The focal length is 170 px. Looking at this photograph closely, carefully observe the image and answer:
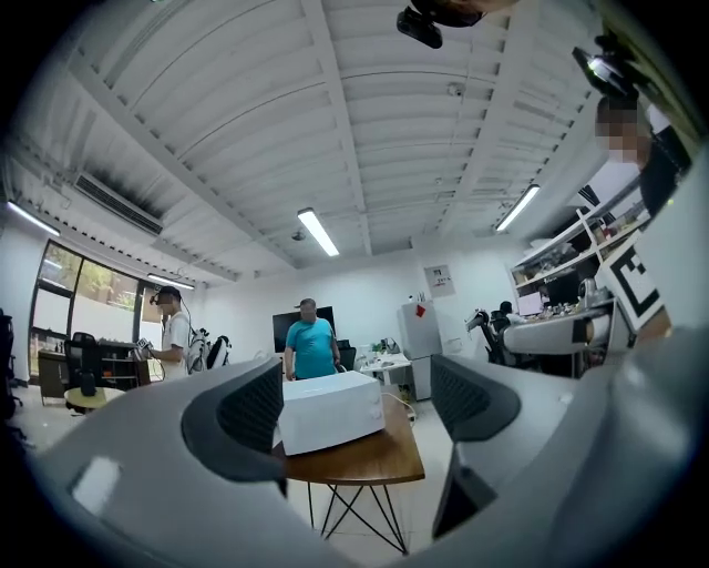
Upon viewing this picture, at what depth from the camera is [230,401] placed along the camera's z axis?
0.141 feet

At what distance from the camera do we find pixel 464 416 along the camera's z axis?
51mm

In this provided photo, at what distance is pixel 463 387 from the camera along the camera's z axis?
5.4cm

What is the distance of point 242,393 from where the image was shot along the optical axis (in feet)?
0.160

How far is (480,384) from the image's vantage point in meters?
0.046

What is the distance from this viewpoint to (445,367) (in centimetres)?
6.7

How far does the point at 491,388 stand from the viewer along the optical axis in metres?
0.042
